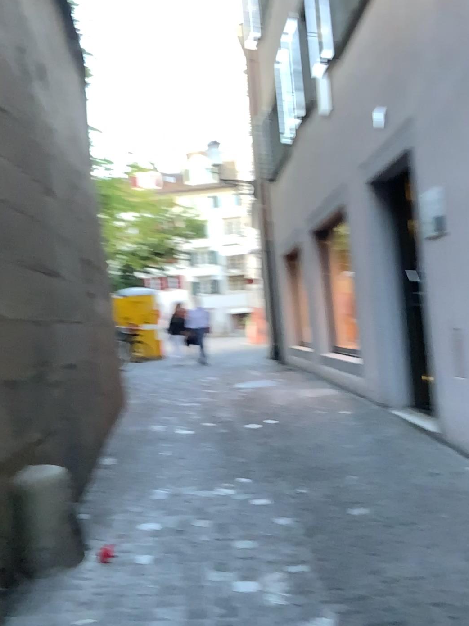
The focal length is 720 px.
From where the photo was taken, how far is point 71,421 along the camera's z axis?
4.03 m

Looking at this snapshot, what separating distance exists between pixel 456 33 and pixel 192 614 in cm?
331

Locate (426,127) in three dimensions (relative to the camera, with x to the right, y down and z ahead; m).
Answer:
(1.12, -1.08, 4.18)

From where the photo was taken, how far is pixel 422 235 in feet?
13.7

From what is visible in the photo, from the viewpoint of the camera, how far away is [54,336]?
384cm

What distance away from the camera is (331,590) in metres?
2.89

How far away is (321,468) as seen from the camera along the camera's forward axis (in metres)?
4.70

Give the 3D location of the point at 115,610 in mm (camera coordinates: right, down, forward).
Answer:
(-465, 1161, 2830)

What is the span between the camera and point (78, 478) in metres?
4.17

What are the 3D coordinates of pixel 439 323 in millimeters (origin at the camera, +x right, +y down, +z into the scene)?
(1163, 59, 4085)

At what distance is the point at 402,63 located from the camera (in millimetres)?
4420

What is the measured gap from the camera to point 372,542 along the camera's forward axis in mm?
3339

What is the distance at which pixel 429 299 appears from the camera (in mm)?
4166
